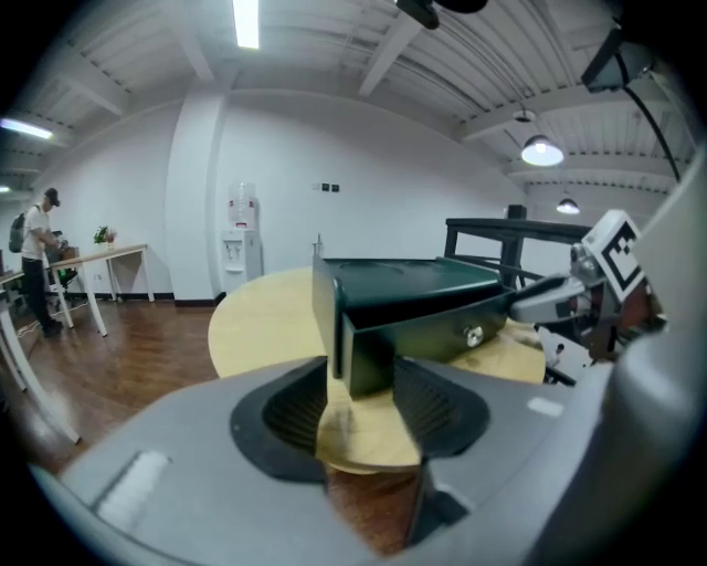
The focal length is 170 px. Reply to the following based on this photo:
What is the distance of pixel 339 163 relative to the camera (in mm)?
1615

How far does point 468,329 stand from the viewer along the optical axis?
0.447 ft

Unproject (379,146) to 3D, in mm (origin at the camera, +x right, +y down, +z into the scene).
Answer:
(286, -1658, 1671)

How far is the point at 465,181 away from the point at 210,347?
333.9 centimetres

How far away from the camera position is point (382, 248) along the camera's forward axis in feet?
6.864

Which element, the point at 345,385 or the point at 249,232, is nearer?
the point at 345,385

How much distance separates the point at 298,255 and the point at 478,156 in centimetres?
344.6

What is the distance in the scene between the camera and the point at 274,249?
168.9 cm

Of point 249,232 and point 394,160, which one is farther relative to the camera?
point 394,160

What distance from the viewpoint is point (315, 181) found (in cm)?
160.9

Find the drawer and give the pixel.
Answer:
(370,354)

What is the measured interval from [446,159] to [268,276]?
291.2 cm

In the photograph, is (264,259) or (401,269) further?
(264,259)

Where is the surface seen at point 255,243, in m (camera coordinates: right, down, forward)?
(-0.977, -0.390, 1.466)

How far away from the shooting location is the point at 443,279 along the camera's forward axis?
0.175 metres

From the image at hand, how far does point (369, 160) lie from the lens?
170.2 centimetres

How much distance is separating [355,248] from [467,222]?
4.495 feet

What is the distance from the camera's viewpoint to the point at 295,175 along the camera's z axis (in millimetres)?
1521
